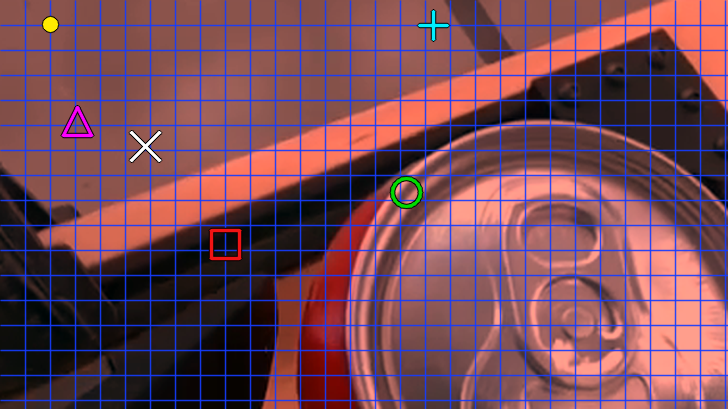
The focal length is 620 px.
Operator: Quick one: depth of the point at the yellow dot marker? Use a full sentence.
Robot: From the viewpoint of this photo, the point at the yellow dot marker is 1218 mm away.
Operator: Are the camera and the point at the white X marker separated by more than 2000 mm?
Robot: No.
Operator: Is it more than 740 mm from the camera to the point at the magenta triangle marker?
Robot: Yes.
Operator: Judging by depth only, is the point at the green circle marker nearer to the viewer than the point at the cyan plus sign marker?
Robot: Yes.
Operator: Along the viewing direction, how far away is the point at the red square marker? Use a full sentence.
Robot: The estimated depth of the point at the red square marker from the camera is 188 mm.
